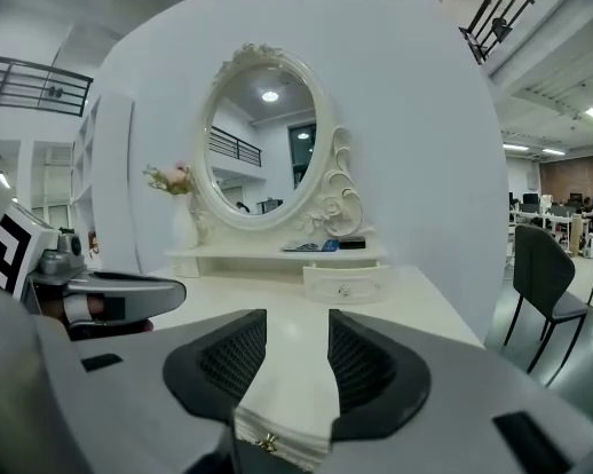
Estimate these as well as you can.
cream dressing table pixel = 416,297
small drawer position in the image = 344,285
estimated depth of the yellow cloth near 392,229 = No yellow cloth in view
